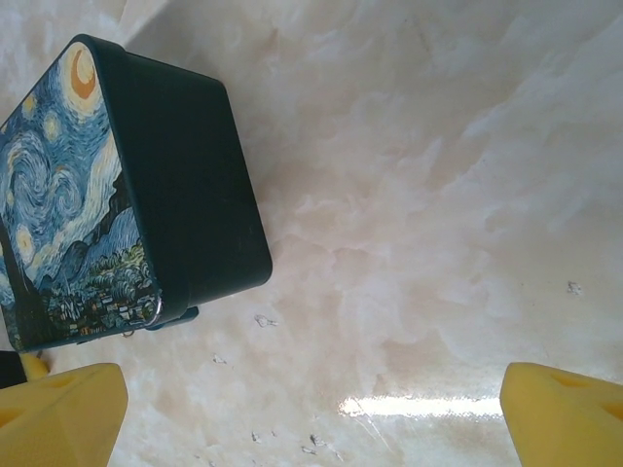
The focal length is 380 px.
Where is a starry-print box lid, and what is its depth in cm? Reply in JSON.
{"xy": [130, 223], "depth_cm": 15.6}
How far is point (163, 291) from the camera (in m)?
0.153
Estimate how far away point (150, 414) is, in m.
0.300
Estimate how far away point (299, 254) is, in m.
0.203
